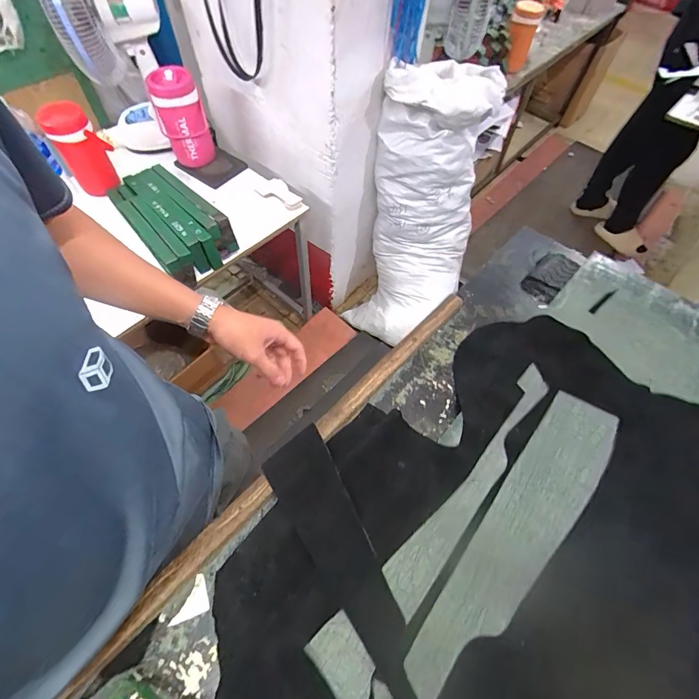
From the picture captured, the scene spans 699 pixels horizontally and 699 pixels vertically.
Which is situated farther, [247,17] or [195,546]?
[247,17]

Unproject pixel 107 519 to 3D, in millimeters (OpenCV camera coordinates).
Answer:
(-173, 121, 269)

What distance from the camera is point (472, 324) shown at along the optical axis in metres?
0.655

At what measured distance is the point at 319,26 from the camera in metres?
0.931

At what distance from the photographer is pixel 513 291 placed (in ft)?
2.270

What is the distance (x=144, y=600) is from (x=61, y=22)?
4.500 feet

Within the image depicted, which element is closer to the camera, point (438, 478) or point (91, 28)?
point (438, 478)

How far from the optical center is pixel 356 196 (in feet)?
4.309

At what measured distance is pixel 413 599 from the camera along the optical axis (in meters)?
0.427

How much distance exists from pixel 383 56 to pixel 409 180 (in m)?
0.356

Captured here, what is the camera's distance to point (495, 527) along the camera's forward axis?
462mm

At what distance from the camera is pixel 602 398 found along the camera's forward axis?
56.2 centimetres

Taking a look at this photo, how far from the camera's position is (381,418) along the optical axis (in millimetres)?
551

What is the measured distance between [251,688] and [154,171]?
4.576 feet

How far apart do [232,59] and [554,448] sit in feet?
4.447

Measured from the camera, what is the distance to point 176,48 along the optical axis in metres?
2.157

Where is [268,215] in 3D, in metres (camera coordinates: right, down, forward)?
(-0.262, -0.431, 1.212)

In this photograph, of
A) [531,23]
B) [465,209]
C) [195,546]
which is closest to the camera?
[195,546]

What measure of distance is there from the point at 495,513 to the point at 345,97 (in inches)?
45.44

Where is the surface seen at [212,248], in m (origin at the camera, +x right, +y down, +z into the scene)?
(-0.370, -0.273, 1.017)

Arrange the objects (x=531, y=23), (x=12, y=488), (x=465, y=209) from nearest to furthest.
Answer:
(x=12, y=488)
(x=465, y=209)
(x=531, y=23)

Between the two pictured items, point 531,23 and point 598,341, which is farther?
point 531,23

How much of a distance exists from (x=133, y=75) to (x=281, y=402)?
1996 millimetres
